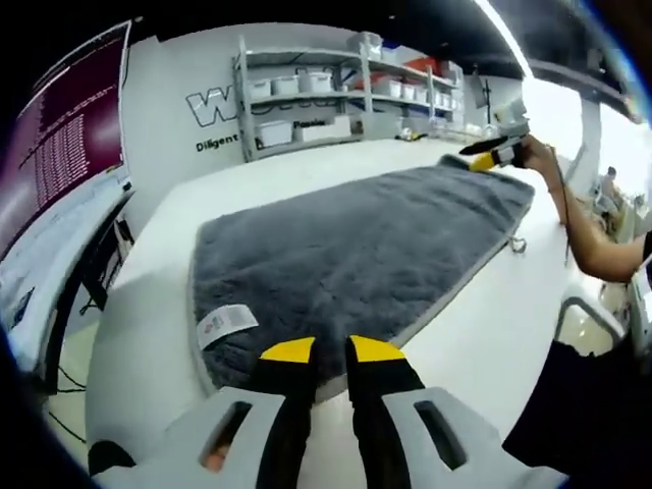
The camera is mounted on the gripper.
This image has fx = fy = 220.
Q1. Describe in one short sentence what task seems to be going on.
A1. Someone seems to be using hand-held grippers to fold or spread out a fluffy cloth on a table.

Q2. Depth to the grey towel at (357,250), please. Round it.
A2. 0.23 metres

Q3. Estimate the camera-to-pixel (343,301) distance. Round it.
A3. 0.17 metres

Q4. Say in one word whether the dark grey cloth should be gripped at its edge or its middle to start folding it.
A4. Edge

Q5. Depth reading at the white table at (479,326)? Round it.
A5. 0.13 metres

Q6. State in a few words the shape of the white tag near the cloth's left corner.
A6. Roughly rectangular

